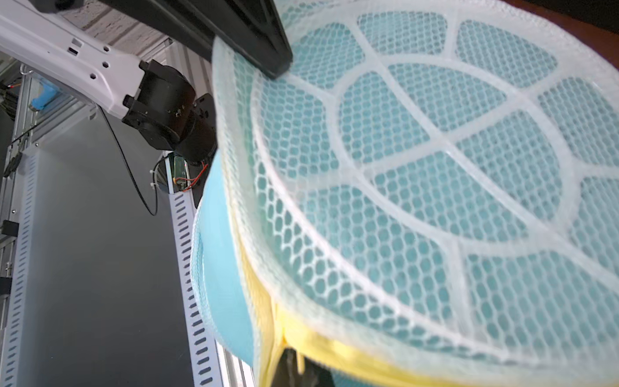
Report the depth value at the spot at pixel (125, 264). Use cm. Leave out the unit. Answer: 45.9
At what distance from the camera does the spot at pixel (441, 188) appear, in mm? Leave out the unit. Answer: 88
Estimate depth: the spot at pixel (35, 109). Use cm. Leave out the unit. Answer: 69.7
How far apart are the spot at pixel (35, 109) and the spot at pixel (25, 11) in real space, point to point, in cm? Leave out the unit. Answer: 54.2
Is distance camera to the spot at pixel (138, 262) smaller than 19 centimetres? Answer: no
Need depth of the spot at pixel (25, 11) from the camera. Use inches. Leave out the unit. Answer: 11.7
